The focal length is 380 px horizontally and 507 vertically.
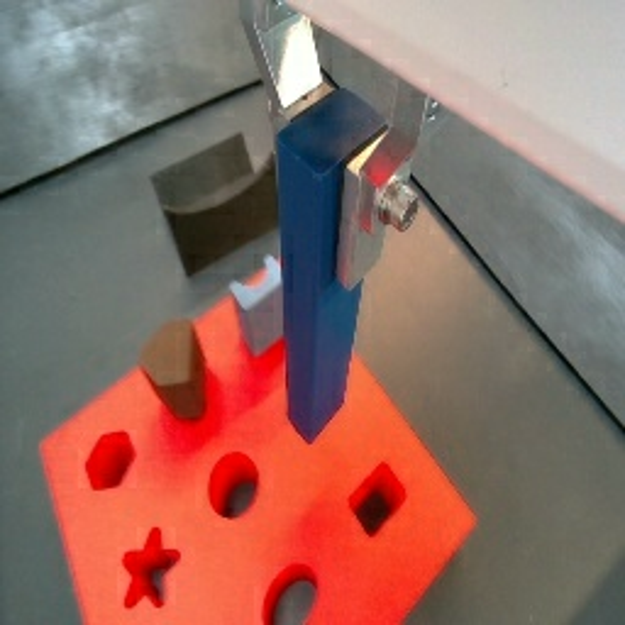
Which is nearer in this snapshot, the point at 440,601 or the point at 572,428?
the point at 440,601

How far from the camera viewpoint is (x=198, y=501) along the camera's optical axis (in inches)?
10.55

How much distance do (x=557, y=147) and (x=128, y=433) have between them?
0.305 meters

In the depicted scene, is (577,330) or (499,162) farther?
(499,162)

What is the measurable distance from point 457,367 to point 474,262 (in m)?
0.107

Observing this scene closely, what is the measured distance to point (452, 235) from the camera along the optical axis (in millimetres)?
438

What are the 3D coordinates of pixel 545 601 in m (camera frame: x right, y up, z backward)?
(0.174, -0.156, -0.274)

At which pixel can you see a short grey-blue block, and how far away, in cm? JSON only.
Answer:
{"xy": [257, 308], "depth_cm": 28.5}

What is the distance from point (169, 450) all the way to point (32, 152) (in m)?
0.414

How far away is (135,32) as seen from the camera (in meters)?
0.531

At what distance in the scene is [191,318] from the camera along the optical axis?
1.316ft

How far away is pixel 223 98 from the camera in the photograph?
0.582 m

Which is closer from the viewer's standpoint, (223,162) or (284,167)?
(284,167)

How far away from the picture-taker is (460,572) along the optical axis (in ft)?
0.936

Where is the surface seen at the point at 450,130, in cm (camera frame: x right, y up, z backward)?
(17.2, 16.4, -45.1)

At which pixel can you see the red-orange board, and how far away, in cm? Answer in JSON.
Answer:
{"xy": [404, 550], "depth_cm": 24.9}

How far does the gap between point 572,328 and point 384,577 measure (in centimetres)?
25.6

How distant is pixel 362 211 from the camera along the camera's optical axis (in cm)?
11.8

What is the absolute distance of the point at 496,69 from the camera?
0.211 feet
